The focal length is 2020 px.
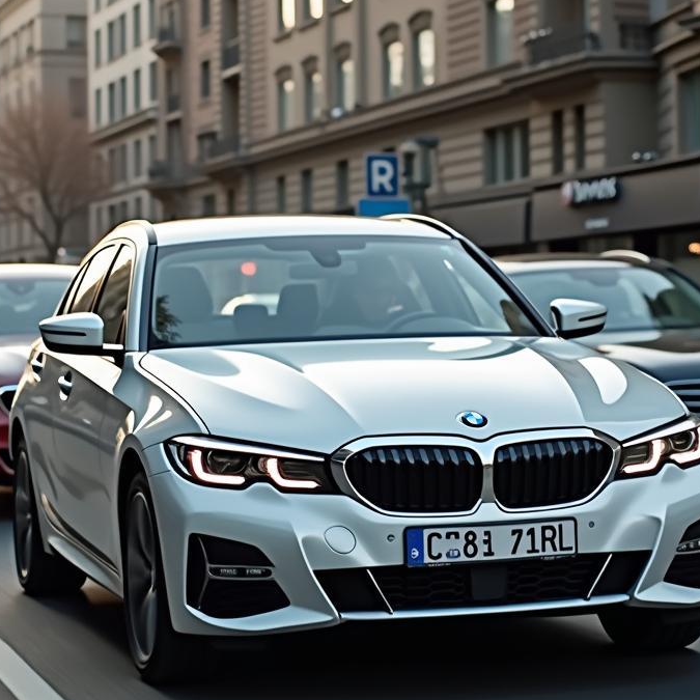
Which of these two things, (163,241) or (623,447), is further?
(163,241)

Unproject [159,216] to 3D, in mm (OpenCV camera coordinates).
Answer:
(-7366, -5164, 77891)

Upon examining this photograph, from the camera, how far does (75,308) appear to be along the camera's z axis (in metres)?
8.62

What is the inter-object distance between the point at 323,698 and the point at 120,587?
0.93 metres

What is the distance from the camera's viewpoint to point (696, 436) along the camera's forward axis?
6439mm

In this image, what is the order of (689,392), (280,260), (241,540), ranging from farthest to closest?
(689,392)
(280,260)
(241,540)

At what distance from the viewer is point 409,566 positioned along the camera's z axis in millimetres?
5812

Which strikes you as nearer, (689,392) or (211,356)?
(211,356)

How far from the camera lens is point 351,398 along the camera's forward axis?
6.11 meters

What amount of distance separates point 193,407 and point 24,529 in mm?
2761

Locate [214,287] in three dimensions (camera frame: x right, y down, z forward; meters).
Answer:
(-0.50, -0.23, 7.39)

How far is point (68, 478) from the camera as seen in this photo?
7.58 meters

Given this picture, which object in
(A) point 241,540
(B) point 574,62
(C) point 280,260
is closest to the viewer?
(A) point 241,540

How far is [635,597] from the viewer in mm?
6077

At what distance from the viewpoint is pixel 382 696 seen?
6.10 meters

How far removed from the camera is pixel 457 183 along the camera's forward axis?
46.6m

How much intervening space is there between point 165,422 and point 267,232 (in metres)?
1.70

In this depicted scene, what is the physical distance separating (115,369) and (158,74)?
7251 cm

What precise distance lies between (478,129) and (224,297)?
38.6 m

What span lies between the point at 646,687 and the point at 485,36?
3978 centimetres

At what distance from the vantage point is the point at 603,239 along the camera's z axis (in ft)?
137

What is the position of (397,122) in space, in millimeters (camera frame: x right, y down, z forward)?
(1172, -5577, 49577)

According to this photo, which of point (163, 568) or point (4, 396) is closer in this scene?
point (163, 568)
